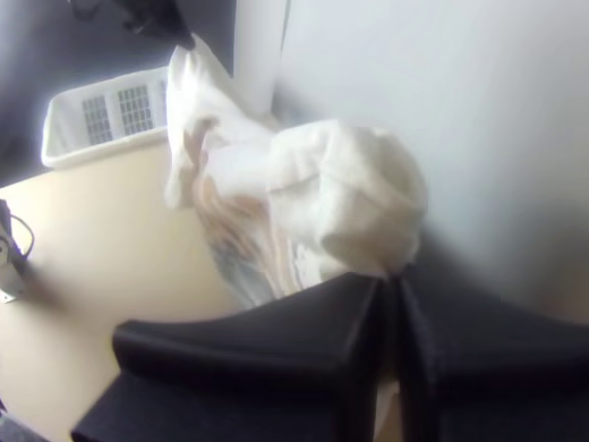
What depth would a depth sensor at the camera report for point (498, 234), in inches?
25.6
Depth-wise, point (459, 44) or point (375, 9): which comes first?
point (459, 44)
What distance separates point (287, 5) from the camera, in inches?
44.8
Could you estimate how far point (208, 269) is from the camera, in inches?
25.1
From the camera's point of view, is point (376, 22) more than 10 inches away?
yes
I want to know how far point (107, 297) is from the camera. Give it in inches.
22.9
